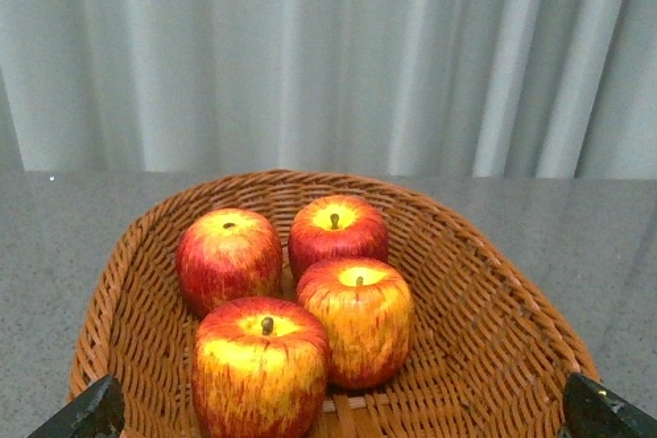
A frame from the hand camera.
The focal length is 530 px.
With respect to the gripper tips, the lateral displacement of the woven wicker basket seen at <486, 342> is 0.104 m to the right.
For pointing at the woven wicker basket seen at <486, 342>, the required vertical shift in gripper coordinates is down.
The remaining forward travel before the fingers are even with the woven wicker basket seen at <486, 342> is 0.160 m.
